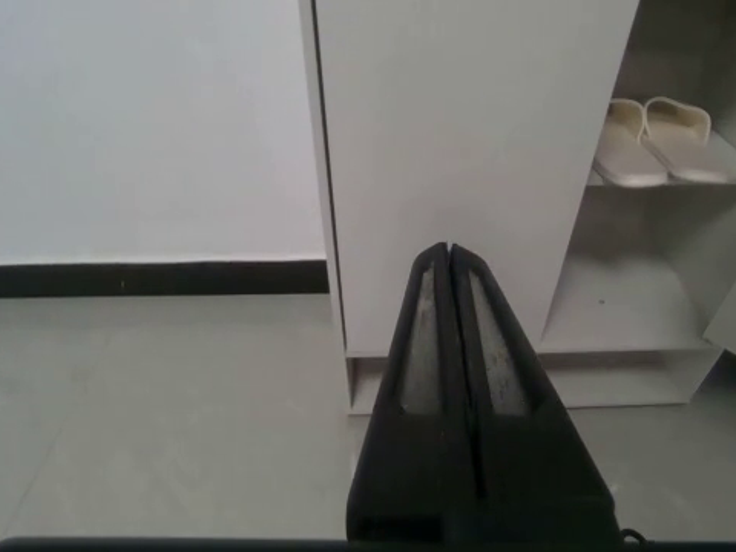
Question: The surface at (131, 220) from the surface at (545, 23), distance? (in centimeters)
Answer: Just about 62 cm.

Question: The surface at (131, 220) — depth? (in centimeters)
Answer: Roughly 75 cm.

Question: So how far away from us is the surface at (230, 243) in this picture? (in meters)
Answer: Around 0.78 m.

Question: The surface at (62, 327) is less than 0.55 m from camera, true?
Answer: No

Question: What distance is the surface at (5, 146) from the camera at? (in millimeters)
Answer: I'd estimate 685 mm.

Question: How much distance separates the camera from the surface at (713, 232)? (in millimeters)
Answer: That's 579 mm.

